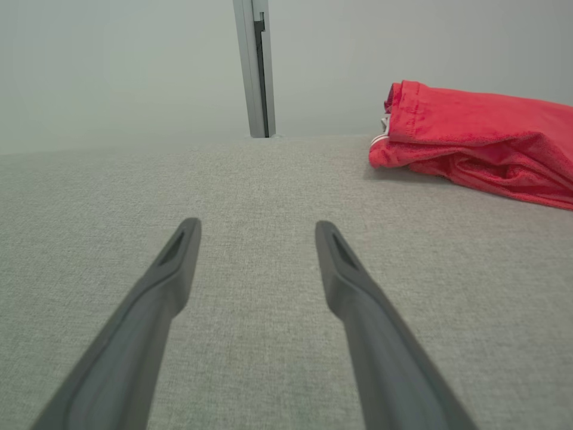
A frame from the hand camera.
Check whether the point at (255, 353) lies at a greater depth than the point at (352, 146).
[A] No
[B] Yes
[A]
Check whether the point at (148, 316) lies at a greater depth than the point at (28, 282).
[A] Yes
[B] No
[B]
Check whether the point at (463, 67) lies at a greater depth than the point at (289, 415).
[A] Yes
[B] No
[A]
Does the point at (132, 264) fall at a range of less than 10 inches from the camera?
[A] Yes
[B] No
[A]
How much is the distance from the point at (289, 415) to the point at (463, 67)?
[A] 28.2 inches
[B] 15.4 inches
[A]
